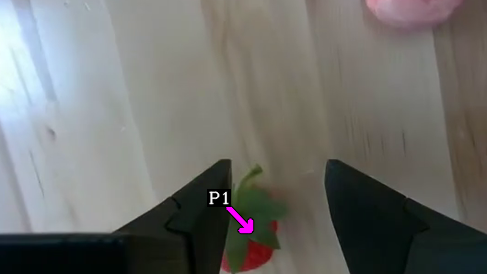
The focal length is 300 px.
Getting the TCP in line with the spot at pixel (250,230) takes 1 cm to the left and 3 cm down.
